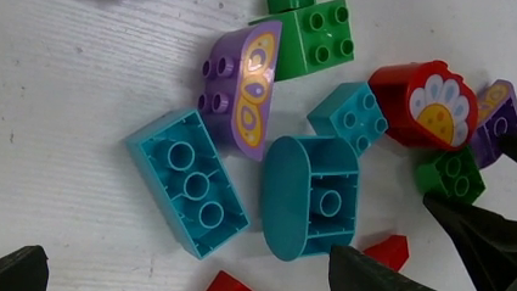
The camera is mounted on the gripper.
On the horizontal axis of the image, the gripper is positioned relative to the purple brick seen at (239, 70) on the left.
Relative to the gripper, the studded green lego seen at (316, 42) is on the right.
